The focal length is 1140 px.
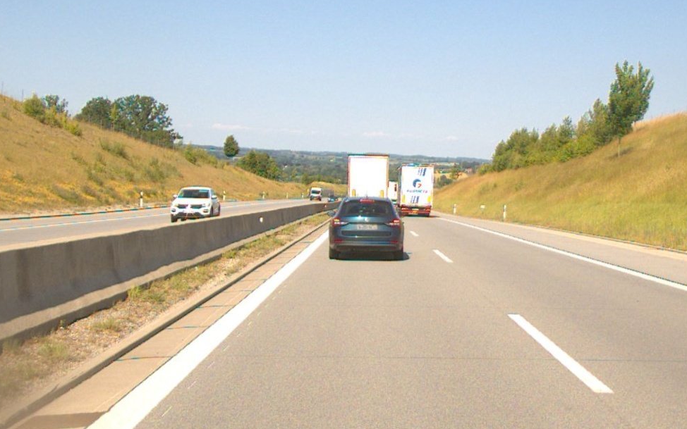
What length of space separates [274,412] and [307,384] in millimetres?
1239

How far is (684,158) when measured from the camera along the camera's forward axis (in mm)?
62392

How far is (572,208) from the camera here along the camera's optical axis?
68258 mm

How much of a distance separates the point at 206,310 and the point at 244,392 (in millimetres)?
6806

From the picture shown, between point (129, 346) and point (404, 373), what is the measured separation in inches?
125

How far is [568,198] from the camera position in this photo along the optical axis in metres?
77.5

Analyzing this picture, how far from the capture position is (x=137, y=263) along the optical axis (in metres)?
16.9

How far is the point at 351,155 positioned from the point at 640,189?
20888mm

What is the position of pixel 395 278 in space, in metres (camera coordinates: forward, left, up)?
(20.97, -0.96, -1.13)

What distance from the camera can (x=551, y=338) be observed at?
12.3m

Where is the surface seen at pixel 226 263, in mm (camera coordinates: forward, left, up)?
(24000, 2444, -972)

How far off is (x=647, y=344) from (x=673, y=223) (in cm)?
3259

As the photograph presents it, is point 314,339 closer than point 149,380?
No

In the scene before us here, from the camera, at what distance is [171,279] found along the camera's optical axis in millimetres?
18845

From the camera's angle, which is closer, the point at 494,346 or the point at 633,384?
the point at 633,384

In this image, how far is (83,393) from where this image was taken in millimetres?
9094

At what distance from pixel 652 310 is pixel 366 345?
5.60 m

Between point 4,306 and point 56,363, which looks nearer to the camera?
point 56,363

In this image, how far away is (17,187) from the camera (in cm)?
6558

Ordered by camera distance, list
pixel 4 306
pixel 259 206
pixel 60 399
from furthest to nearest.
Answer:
pixel 259 206
pixel 4 306
pixel 60 399

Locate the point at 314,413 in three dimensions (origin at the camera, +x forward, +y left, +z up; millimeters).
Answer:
(8009, 203, -1326)

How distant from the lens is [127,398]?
28.1 feet

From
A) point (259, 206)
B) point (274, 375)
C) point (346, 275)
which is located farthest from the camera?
point (259, 206)
